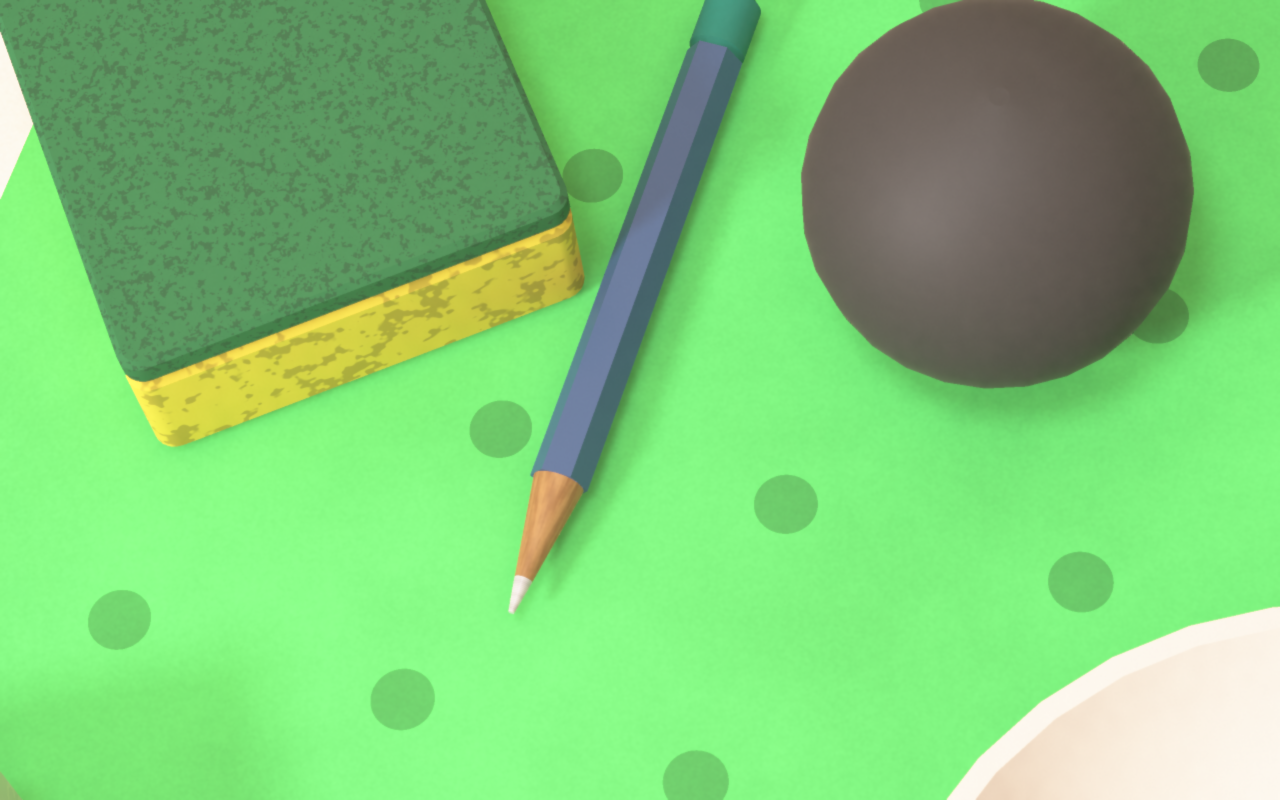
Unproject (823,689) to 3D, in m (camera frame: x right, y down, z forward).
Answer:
(0.027, 0.042, 0.502)

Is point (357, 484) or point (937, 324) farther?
point (357, 484)

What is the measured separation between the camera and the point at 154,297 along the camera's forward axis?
502mm

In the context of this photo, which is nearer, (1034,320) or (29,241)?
(1034,320)

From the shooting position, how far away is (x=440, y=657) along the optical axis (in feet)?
1.667

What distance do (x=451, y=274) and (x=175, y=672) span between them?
7.2cm

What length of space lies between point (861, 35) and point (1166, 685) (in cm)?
13.0

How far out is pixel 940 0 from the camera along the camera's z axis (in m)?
0.548

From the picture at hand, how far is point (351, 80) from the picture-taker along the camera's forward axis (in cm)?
51.5

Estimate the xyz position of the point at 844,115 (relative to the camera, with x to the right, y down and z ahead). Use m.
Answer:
(0.029, -0.040, 0.488)

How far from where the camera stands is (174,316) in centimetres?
50.1

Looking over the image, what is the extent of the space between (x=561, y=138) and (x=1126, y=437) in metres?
0.101

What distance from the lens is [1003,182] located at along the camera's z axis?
1.551ft

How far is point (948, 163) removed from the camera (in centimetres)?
47.4

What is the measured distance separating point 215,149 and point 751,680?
11.2 cm

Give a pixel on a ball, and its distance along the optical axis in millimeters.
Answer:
[997, 193], 473 millimeters

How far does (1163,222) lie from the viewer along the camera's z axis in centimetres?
48.4

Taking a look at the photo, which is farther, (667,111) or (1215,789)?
(667,111)
